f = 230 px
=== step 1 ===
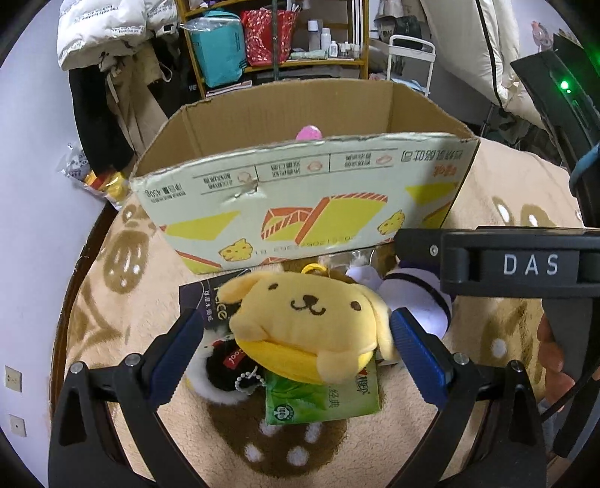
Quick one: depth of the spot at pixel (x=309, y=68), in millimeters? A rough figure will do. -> The spot at pixel (x=309, y=68) lies at roughly 764 mm from the camera.
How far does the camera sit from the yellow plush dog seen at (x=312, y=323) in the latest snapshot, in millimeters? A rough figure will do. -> Looking through the camera, the yellow plush dog seen at (x=312, y=323) in the latest snapshot is about 108 mm away.
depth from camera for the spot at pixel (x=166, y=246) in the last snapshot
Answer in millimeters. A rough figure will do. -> The picture puts the spot at pixel (x=166, y=246) in the last snapshot at a depth of 236 mm.
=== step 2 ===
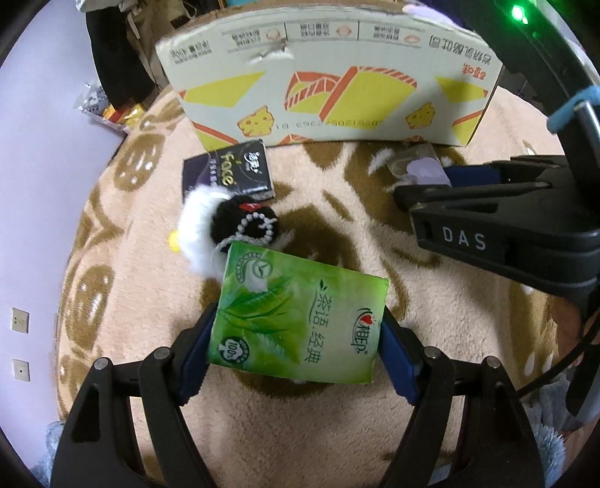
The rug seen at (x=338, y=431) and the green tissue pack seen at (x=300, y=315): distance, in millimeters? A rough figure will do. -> A string stretched from the rug seen at (x=338, y=431) to the green tissue pack seen at (x=300, y=315) would measure 96 mm.
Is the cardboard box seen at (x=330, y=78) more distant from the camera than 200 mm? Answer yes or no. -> no
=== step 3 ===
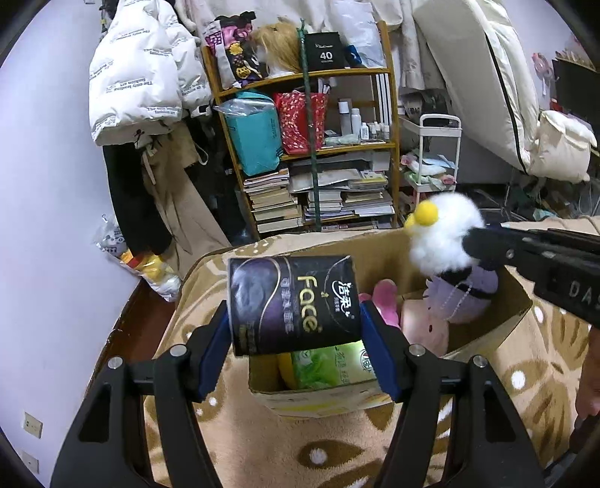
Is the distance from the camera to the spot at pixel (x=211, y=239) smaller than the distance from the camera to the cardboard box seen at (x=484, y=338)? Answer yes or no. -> no
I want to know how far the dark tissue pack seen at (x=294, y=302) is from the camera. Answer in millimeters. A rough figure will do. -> The dark tissue pack seen at (x=294, y=302) appears at a camera distance of 103 mm.
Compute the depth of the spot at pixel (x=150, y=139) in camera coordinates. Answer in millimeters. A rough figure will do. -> The camera sees the spot at pixel (x=150, y=139) at a depth of 639 mm.
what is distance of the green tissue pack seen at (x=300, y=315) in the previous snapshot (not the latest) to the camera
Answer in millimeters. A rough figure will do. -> The depth of the green tissue pack seen at (x=300, y=315) in the previous snapshot (not the latest) is 88 mm.
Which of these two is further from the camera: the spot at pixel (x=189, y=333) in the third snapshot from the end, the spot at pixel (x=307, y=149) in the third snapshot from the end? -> Of the two, the spot at pixel (x=189, y=333) in the third snapshot from the end and the spot at pixel (x=307, y=149) in the third snapshot from the end, the farther is the spot at pixel (x=307, y=149) in the third snapshot from the end.
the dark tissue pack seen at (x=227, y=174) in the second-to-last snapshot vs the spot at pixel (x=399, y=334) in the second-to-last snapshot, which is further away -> Of the pair the dark tissue pack seen at (x=227, y=174) in the second-to-last snapshot and the spot at pixel (x=399, y=334) in the second-to-last snapshot, the one farther out is the dark tissue pack seen at (x=227, y=174) in the second-to-last snapshot.
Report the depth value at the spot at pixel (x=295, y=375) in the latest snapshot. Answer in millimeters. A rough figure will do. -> The picture puts the spot at pixel (x=295, y=375) in the latest snapshot at a depth of 169 mm.
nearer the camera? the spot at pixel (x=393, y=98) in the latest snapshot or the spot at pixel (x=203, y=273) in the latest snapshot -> Measured from the camera, the closer of the spot at pixel (x=393, y=98) in the latest snapshot and the spot at pixel (x=203, y=273) in the latest snapshot is the spot at pixel (x=203, y=273) in the latest snapshot.
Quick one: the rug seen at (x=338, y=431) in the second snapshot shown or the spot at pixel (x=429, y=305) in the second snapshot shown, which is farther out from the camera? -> When the spot at pixel (x=429, y=305) in the second snapshot shown and the rug seen at (x=338, y=431) in the second snapshot shown are compared by camera distance, the farther is the spot at pixel (x=429, y=305) in the second snapshot shown.
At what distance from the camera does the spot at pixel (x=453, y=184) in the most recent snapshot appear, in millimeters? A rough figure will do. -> The spot at pixel (x=453, y=184) in the most recent snapshot appears at a camera distance of 748 mm.
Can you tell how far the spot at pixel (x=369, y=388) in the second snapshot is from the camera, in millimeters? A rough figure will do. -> The spot at pixel (x=369, y=388) in the second snapshot is at a depth of 118 mm.
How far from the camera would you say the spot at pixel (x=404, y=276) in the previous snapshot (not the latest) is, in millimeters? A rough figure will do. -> The estimated depth of the spot at pixel (x=404, y=276) in the previous snapshot (not the latest) from the camera is 141 mm.
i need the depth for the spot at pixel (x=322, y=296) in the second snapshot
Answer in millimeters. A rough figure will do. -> Along the camera's viewing axis, the spot at pixel (x=322, y=296) in the second snapshot is 92 mm out.
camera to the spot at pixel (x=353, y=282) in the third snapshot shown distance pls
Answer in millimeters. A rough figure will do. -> From the lens, the spot at pixel (x=353, y=282) in the third snapshot shown is about 112 mm away.
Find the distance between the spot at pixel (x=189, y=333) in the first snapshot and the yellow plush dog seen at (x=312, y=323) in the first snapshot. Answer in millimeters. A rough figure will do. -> Measured point to point, the spot at pixel (x=189, y=333) in the first snapshot and the yellow plush dog seen at (x=312, y=323) in the first snapshot are 58 mm apart.
